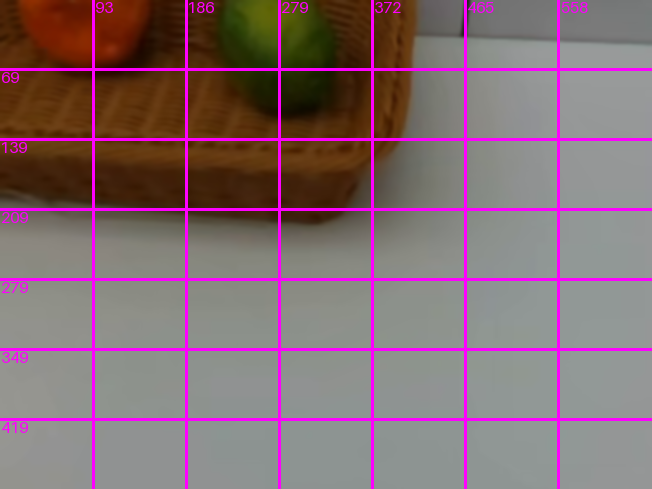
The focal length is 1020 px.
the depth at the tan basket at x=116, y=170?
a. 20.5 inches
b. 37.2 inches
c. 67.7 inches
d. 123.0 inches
a
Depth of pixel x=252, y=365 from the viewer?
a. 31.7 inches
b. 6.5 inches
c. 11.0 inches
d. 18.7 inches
d
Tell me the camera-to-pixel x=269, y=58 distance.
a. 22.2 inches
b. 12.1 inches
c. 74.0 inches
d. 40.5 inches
a
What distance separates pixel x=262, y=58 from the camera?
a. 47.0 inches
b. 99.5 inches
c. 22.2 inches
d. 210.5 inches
c
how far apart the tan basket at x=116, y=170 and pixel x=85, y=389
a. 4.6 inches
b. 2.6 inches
a
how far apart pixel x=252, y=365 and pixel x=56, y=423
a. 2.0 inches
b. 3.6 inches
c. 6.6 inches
b
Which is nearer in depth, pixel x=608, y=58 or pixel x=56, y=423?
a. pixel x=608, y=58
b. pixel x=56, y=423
b
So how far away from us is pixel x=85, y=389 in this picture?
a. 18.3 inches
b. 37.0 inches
a
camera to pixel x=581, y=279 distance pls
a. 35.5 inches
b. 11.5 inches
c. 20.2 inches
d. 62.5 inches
c
